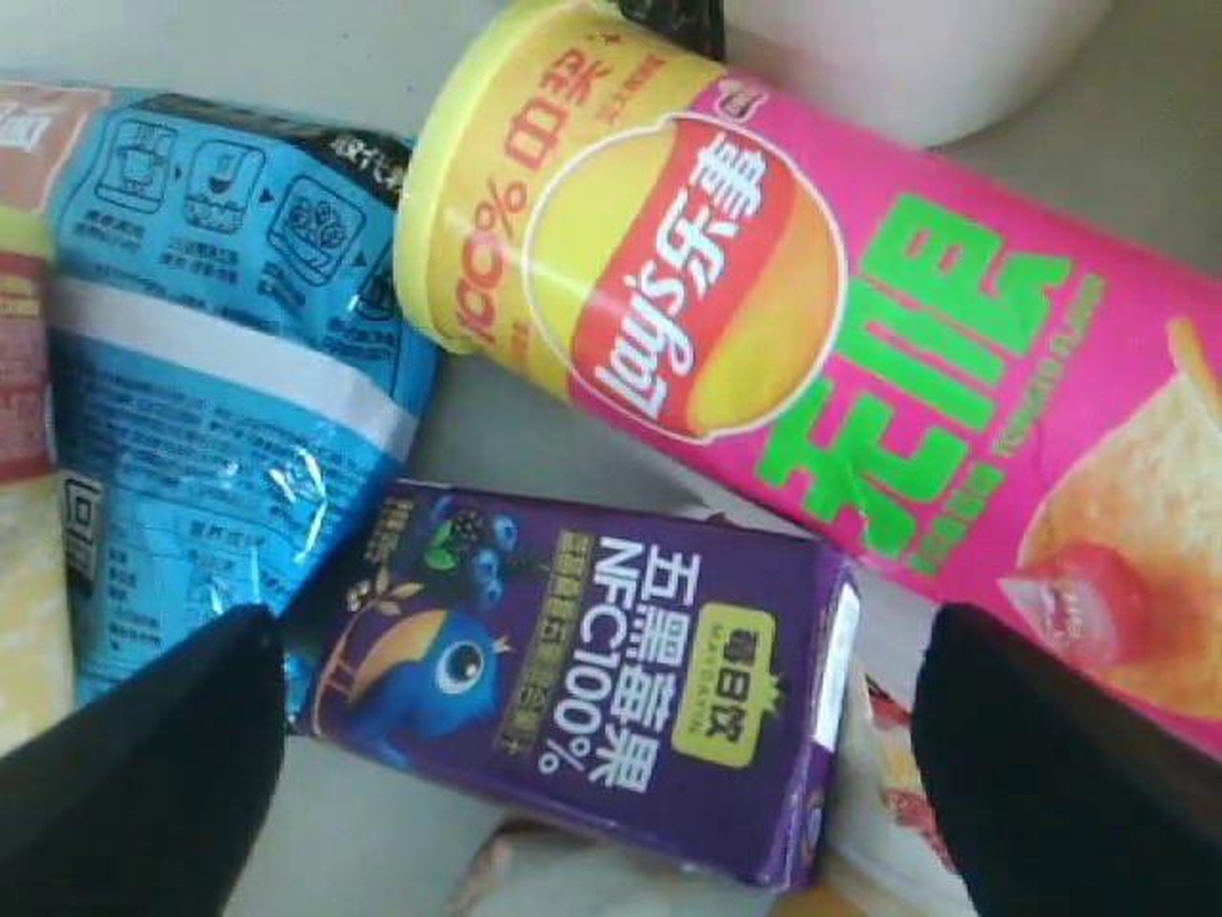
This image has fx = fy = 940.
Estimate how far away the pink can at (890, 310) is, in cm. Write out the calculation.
Real size ≈ 5.7 cm
Endpoints: (783, 513), (965, 170)
Size in pixels = sqrt((965 - 783)^2 + (513 - 170)^2) = 388 px
Depth = focal length * real size / size in pixels = 940 * 5.7 / 388 = 13.8 cm
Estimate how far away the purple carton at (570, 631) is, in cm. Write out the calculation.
Real size ≈ 4.9 cm
Endpoints: (539, 814), (592, 507)
Size in pixels = sqrt((592 - 539)^2 + (814 - 507)^2) = 312 px
Depth = focal length * real size / size in pixels = 940 * 4.9 / 312 = 14.8 cm
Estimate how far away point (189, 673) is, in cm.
9.1
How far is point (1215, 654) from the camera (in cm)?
12.1
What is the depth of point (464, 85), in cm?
15.0
